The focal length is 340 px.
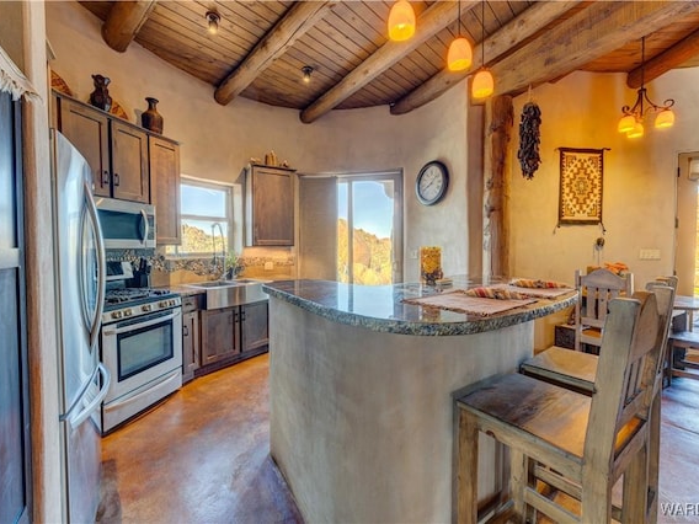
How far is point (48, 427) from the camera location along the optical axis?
3.48ft

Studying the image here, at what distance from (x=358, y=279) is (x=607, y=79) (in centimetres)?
384

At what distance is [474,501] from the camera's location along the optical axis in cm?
136

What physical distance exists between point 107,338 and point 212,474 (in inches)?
45.3

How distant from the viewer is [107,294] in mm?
2651

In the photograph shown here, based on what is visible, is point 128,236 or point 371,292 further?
point 128,236

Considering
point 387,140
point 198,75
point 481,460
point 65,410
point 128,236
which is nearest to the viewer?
point 65,410

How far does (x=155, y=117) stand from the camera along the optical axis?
125 inches

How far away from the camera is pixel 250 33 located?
3.03 meters

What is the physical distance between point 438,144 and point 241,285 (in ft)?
9.39

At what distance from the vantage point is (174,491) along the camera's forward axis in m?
1.83

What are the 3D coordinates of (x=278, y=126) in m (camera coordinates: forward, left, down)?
(4.64, 0.98, -1.87)

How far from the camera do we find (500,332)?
60.5 inches

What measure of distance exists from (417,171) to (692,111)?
3.04m

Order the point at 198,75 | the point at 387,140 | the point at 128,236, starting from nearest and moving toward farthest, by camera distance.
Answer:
the point at 128,236, the point at 198,75, the point at 387,140

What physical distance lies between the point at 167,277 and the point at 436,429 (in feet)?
10.6

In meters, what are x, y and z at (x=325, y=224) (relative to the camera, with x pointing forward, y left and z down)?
(4.88, 0.35, -0.54)

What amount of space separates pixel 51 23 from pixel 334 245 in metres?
3.53

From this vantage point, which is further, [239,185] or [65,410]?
[239,185]

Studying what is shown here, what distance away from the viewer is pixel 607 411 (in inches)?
39.0

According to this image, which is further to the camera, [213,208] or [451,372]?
[213,208]

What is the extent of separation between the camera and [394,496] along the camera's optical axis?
125 centimetres

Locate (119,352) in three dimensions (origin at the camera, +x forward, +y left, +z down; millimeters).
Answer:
(2368, 1645, 647)
